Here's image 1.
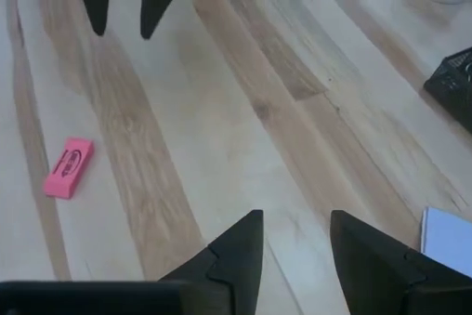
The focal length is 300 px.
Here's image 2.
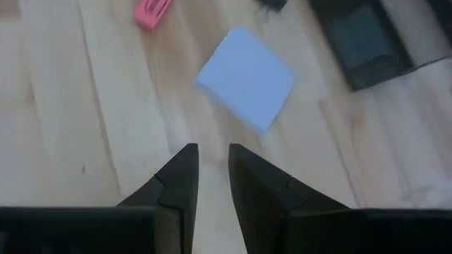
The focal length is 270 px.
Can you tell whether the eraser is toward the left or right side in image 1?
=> left
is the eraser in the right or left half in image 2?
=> left
